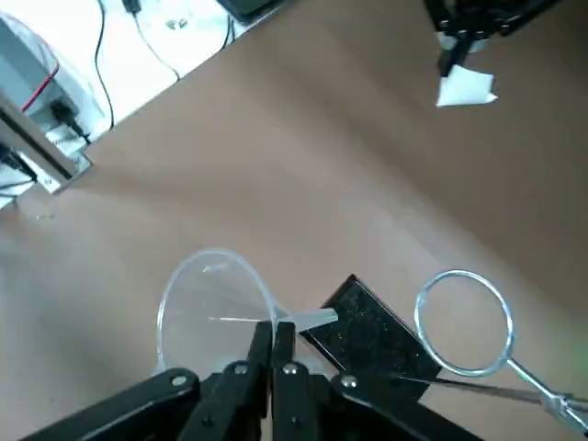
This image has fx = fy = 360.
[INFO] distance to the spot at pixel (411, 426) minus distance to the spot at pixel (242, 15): -67.1 cm
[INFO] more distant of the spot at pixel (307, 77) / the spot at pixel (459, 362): The spot at pixel (307, 77)
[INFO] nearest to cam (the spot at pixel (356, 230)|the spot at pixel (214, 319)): The spot at pixel (214, 319)
